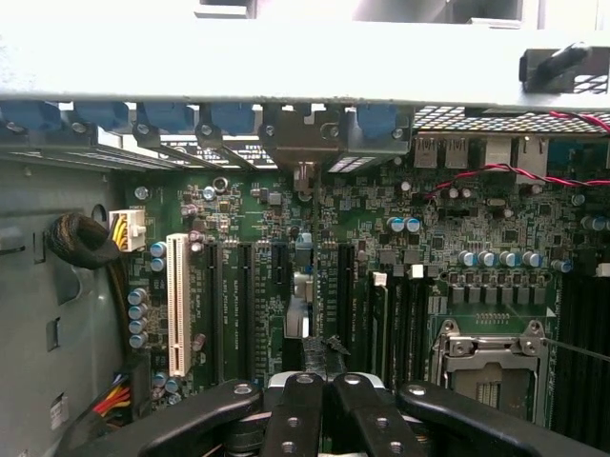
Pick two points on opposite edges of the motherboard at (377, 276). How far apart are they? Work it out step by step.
Physical size: about 27.3 cm
Opposite edges: (129, 266), (562, 285)
Size in the image = sqrt((562 - 129)^2 + (285 - 266)^2) = 433 px
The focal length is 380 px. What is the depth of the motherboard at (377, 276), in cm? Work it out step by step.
Distance = focal length * physical size / size in the image = 380 * 27.3 / 433 = 24.0 cm
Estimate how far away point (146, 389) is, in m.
0.227
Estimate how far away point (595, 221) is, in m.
0.230
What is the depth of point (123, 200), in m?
0.233
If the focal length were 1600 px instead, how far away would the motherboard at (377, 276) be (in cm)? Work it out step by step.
Distance = focal length * physical size / size in the image = 1600 * 27.3 / 433 = 100.9 cm
